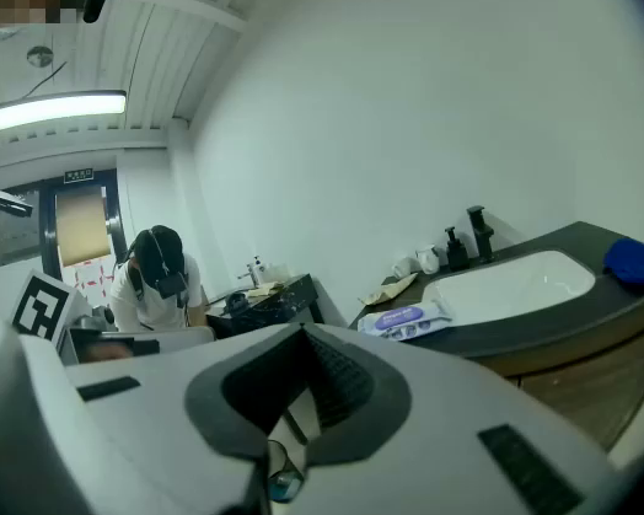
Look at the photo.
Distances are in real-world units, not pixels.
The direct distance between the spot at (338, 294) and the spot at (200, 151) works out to 1.833 meters.
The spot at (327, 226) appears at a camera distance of 0.888 meters.
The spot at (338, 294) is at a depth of 0.974 meters.
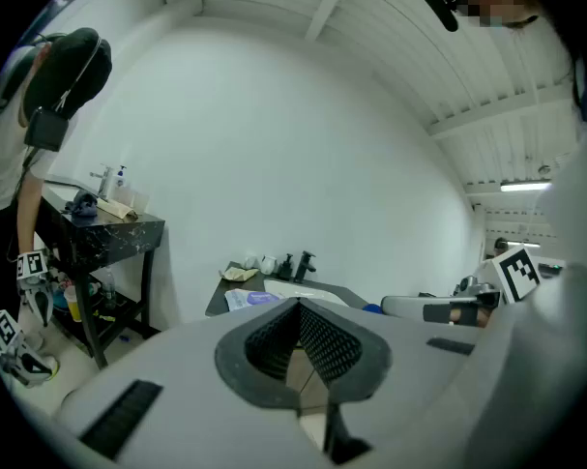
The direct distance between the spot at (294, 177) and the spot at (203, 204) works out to 0.520 meters.
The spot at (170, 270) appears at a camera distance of 0.667 meters.
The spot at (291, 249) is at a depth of 0.838 meters.
